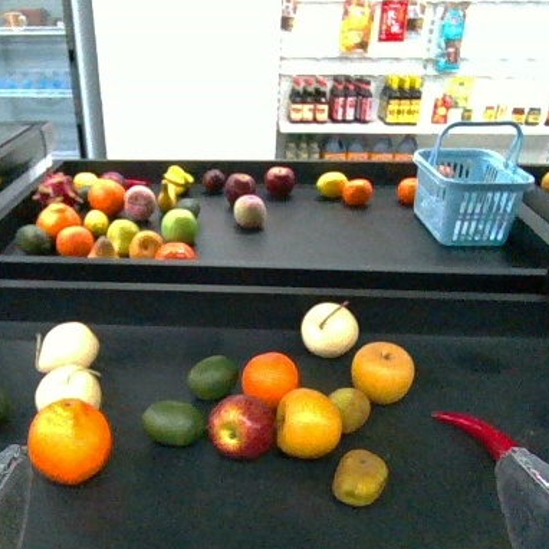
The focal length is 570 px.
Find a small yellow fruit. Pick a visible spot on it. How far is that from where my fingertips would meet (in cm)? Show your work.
Where the fingertips would meet: at (257, 468), depth ≈ 10.0 cm
Small yellow fruit: at (349, 407), depth ≈ 74.1 cm
Forward = object depth − fingertip depth = 74.1 − 10.0 = 64.1 cm
Right of the fingertips ≈ 16.9 cm
Down from the fingertips ≈ 6.4 cm
Straight-line distance = √(forward² + right² + down²) = √(64.1² + 16.9² + 6.4²) = 66.6 cm
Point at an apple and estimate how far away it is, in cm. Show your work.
Position in the image: (240, 426)
Edges: (209, 426), (275, 426)
Size in pixels = 275 − 209 = 66 px
Actual size ≈ 8.1 cm
Distance = focal length × actual size ÷ size in pixels = 570 × 8.1 ÷ 66 = 70.0 cm
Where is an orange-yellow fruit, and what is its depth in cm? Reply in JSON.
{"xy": [306, 424], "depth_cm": 68.4}
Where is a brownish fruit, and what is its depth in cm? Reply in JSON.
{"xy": [361, 479], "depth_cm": 63.3}
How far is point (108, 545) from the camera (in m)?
0.60
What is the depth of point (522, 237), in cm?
130.1
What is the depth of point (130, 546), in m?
0.60
